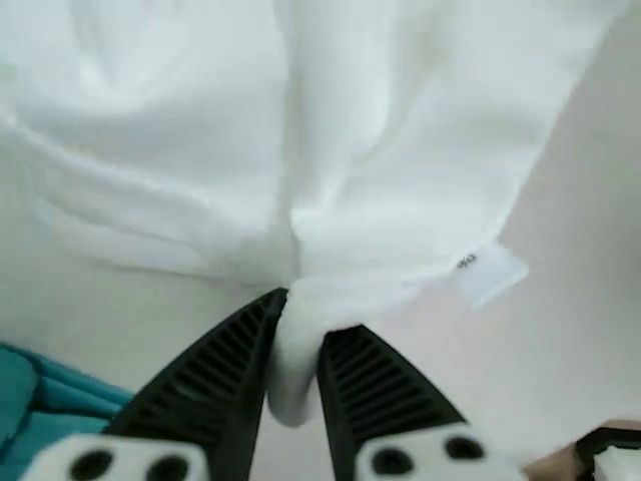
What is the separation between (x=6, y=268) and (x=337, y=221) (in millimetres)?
108

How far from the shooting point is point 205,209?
0.149 m

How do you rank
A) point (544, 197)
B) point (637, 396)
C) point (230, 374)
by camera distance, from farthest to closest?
1. point (637, 396)
2. point (544, 197)
3. point (230, 374)

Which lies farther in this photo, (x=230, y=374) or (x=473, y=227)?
(x=473, y=227)

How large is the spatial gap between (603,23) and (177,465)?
14.9cm

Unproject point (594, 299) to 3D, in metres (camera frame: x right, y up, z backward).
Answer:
(0.100, -0.022, -0.167)

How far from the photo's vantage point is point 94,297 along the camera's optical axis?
0.154 metres

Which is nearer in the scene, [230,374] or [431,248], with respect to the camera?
[230,374]

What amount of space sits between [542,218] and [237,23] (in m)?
0.113

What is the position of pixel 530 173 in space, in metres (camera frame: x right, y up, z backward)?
(0.067, 0.021, -0.145)

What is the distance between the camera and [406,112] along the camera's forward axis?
0.474 ft

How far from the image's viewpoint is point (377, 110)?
0.144m

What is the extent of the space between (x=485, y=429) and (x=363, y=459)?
0.137m

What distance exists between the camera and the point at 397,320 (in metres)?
0.166

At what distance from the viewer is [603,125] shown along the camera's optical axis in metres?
0.136

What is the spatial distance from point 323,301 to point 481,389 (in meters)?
0.090

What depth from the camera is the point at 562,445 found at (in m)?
0.204

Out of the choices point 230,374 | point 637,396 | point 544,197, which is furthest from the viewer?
point 637,396

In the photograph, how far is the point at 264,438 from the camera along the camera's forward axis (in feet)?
0.628

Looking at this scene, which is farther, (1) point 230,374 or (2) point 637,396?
(2) point 637,396

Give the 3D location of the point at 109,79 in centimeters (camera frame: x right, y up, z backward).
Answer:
(-6.2, 4.6, -13.2)

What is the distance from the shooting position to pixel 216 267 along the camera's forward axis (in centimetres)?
15.5

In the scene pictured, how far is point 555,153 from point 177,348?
0.472 ft
